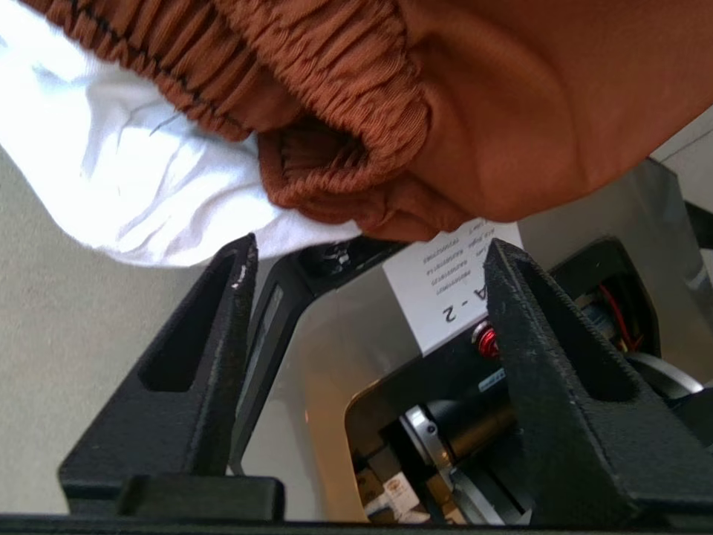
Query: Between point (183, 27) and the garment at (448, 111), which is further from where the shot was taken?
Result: The garment at (448, 111) is the farther one.
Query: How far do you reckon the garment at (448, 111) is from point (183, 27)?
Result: ~3.3 inches
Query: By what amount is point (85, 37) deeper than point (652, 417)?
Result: Roughly 1.7 inches farther from the camera.
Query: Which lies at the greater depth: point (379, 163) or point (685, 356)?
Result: Probably point (685, 356).
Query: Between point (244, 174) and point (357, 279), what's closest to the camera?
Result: Point (244, 174) is nearer.
